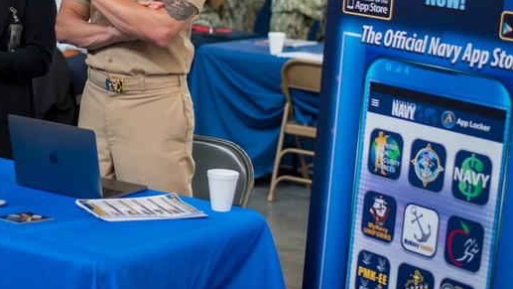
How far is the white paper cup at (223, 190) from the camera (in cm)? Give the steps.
Edge pixels: (223, 168), (223, 212)
Physical size: about 9.9 cm
Size in the image = 212 - 168 = 44 px
Focal length: about 1060 px
Depth = focal length * physical size / size in the image = 1060 * 9.9 / 44 = 238.5 cm
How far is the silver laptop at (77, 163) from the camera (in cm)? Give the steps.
Edge pixels: (13, 162), (145, 187)
Physical size: about 32.0 cm
Size in the image = sqrt((145 - 13)^2 + (187 - 162)^2) = 134 px
Depth = focal length * physical size / size in the image = 1060 * 32.0 / 134 = 253.1 cm
